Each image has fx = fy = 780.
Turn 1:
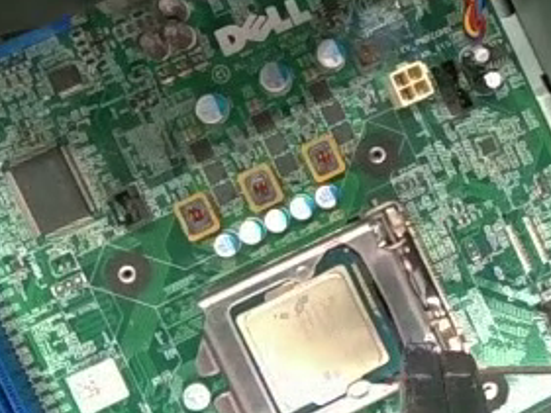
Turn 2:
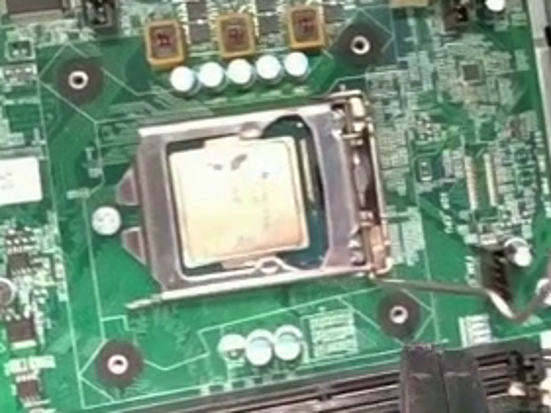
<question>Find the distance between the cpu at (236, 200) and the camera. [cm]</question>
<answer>Approximately 20.9 centimetres.</answer>
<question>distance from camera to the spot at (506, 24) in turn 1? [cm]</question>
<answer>22.7 centimetres, roughly.</answer>
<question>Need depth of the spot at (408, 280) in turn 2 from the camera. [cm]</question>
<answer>21.3 centimetres or so.</answer>
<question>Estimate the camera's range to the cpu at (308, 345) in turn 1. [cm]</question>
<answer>Depth: 21.6 centimetres.</answer>
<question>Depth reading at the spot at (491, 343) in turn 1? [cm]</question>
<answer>Roughly 22.2 centimetres from the viewpoint.</answer>
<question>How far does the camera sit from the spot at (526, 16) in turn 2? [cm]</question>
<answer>Depth: 21.2 centimetres.</answer>
